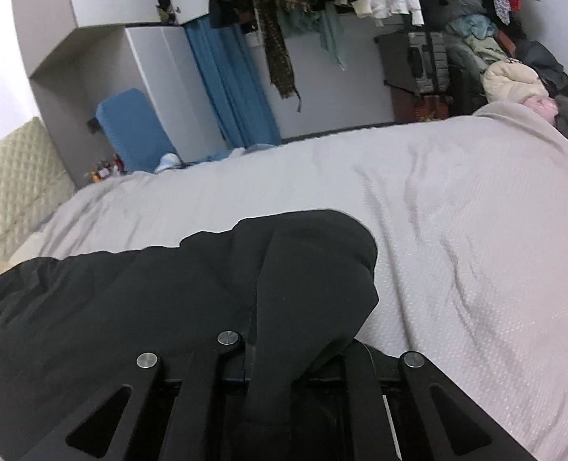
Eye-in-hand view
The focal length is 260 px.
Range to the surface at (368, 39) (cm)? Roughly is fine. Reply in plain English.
The z-distance from the camera to the surface at (368, 39) is 156 cm.
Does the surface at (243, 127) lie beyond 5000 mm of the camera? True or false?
False
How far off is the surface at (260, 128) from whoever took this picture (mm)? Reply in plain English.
Measured from the camera, the surface at (260, 128) is 1986 mm away.
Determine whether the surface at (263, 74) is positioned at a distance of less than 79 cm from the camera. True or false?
False
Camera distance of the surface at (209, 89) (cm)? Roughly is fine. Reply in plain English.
Seen from the camera, the surface at (209, 89) lies at a depth of 177 cm.
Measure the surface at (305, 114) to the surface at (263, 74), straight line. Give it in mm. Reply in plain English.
Measured point to point, the surface at (305, 114) and the surface at (263, 74) are 490 mm apart.
